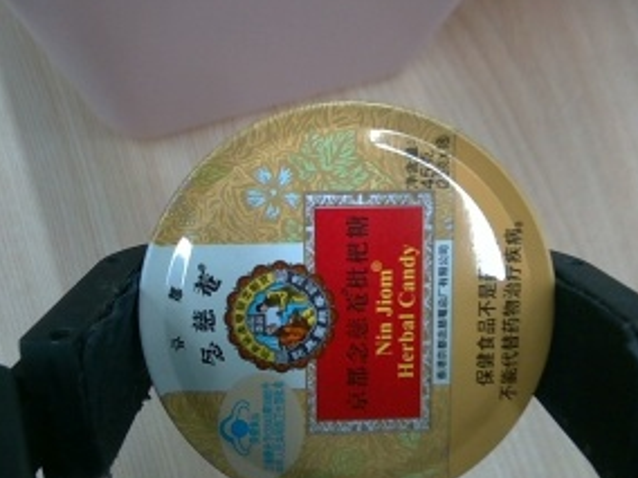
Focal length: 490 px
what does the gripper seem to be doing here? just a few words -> gripping a round container
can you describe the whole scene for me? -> a round gold container with a red label and chinese writing sits between two black gripper fingers. below it is a pale wood-look surface, and part of a light pinkish object shows at the top.
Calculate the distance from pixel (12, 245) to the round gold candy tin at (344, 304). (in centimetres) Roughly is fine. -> The round gold candy tin at (344, 304) lies at a distance from pixel (12, 245) of about 18 cm.
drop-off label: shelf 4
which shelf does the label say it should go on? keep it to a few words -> shelf 4
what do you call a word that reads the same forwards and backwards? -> it's called a palindrome, like 'level'.
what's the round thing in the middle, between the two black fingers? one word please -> tin
